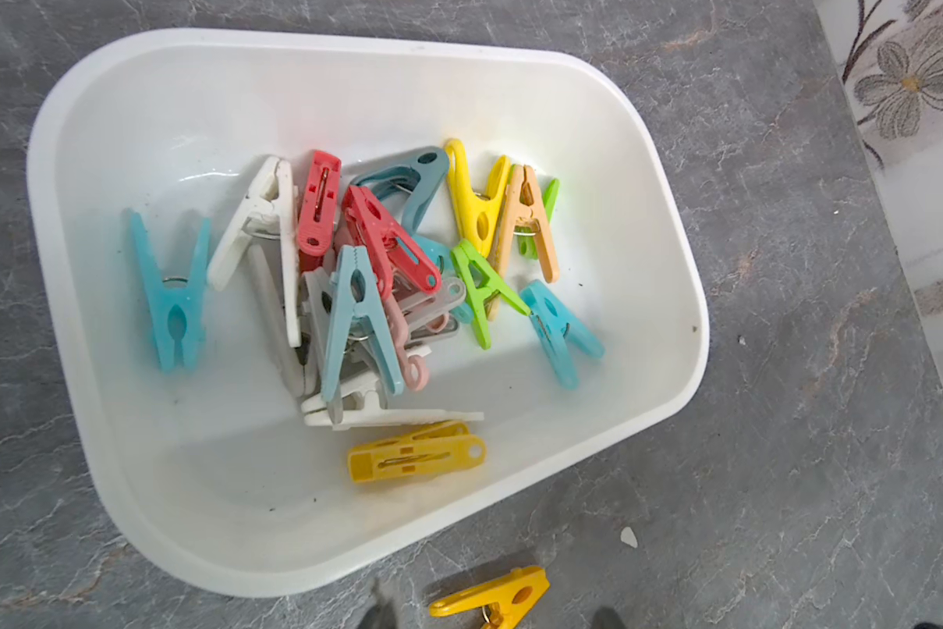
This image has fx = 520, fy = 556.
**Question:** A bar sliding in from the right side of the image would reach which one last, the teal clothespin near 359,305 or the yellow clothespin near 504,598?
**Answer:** the teal clothespin

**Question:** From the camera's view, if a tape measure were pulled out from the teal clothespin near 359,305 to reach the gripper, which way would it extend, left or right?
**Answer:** right

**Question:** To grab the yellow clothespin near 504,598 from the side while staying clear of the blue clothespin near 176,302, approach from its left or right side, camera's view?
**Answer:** right

